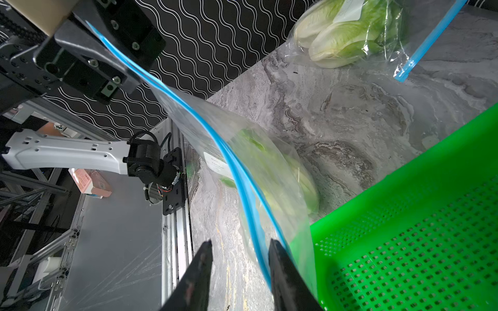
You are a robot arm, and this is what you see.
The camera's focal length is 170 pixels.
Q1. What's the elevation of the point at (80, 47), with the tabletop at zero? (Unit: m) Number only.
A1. 0.333

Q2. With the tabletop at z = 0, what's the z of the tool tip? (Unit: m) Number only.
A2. 0.250

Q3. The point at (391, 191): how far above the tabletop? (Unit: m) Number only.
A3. 0.091

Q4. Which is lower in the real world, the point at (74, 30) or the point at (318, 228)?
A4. point at (318, 228)

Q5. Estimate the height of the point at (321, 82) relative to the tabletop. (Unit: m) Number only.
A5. 0.000

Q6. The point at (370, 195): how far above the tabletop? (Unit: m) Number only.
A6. 0.097

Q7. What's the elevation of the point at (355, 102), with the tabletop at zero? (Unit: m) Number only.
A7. 0.000

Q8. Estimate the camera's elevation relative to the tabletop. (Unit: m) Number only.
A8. 0.346

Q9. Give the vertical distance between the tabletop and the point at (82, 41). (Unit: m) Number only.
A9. 0.334

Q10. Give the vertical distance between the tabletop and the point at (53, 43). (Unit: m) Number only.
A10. 0.344

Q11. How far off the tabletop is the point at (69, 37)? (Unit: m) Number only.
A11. 0.341

